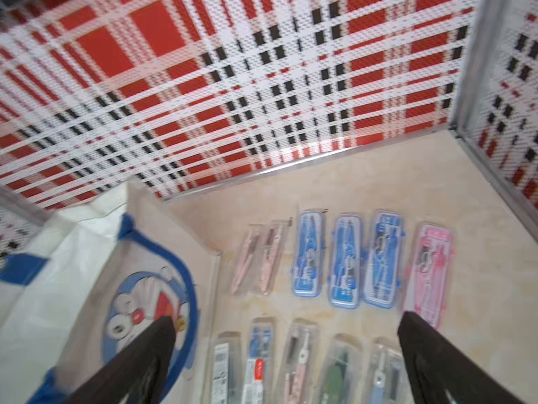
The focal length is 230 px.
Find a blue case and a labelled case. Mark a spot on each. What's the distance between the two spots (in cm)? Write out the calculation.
Blue case: at (308, 261), depth: about 43.0 cm
Labelled case: at (347, 234), depth: about 43.6 cm
Difference across the image: about 8.7 cm
Depth difference = 43.6 - 43.0 = 0.6 cm
Distance = sqrt(difference across the image^2 + depth difference^2) = sqrt(8.7^2 + 0.6^2) = 8.7 cm
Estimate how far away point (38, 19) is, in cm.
39.9
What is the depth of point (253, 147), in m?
0.623
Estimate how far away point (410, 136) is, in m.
0.578
